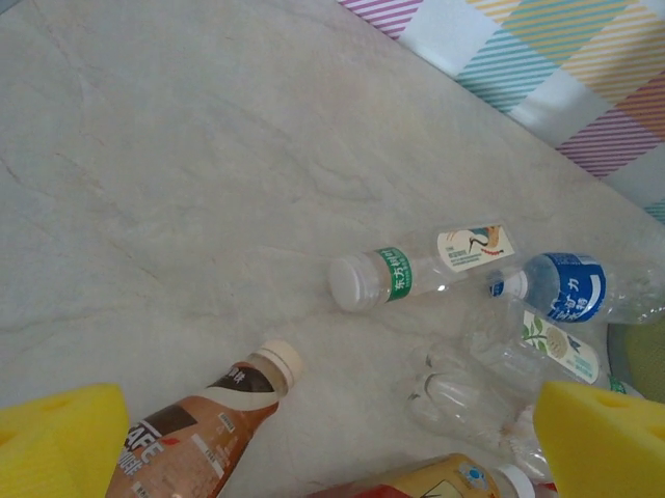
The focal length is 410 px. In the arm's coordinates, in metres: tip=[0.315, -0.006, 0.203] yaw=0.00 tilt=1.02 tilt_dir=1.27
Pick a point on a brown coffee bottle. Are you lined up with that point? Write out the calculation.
Brown coffee bottle: pixel (192, 436)
Going straight down, the gripper lands at: (212, 441)
Offset right in the picture ≈ -0.010 m
Offset up in the picture ≈ 0.003 m
Picture right, in the arm's axes = (cos(yaw), sin(yaw)) = (cos(0.00), sin(0.00)) = (1.000, 0.000)
Picture up, in the arm's axes = (-sin(yaw), cos(yaw)) = (0.000, 1.000)
Move = offset right × picture right + offset up × picture up = -0.010 × (1.000, 0.000) + 0.003 × (0.000, 1.000) = (-0.010, 0.003) m
New position = tip + move = (0.315, -0.006) + (-0.010, 0.003) = (0.305, -0.003) m
Distance to move = √((-0.010)² + 0.003²) = 0.010 m
Lined up (within 0.02 m)? 0.010 < 0.02, so yes
